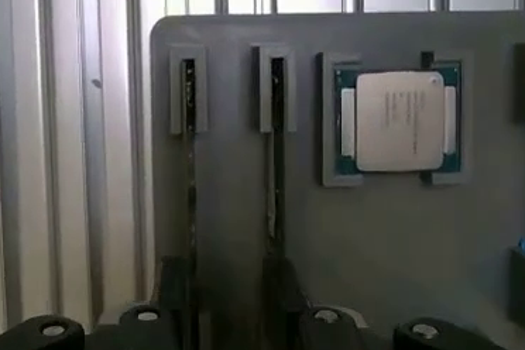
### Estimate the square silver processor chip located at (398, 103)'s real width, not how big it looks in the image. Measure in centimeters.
3.7cm

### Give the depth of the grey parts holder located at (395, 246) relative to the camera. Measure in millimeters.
250mm

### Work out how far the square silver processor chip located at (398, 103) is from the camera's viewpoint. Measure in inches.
9.2in

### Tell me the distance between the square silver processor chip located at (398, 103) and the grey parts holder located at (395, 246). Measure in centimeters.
6.7cm

